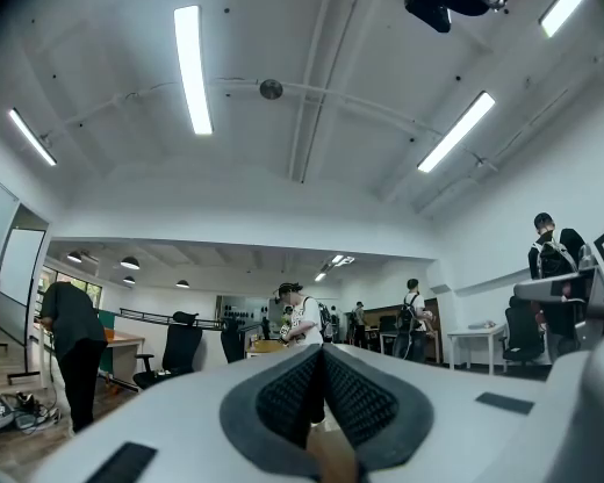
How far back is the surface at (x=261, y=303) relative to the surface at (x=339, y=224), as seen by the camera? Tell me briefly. 284 cm.
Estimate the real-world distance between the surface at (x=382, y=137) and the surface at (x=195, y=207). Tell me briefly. ~293 cm
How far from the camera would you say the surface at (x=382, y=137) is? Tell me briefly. Somewhere near 216 cm.
